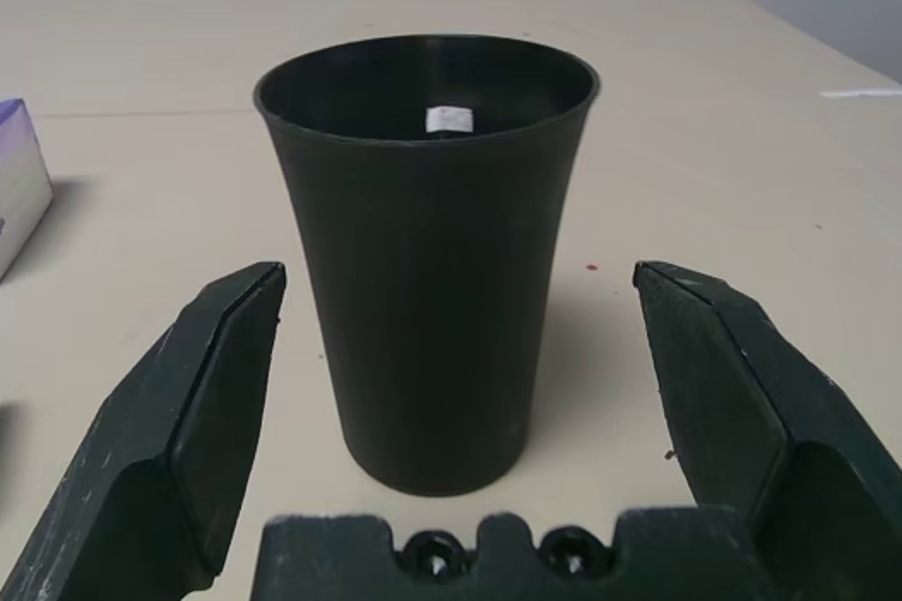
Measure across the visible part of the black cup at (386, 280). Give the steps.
Real size ≈ 13.0 cm
Edge pixels: (351, 454), (438, 34)
Apparent size = √((438 - 351)² + (454 - 34)²) = 429 px
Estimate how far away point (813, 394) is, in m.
0.083
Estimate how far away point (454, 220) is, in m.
0.140
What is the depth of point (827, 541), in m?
0.075
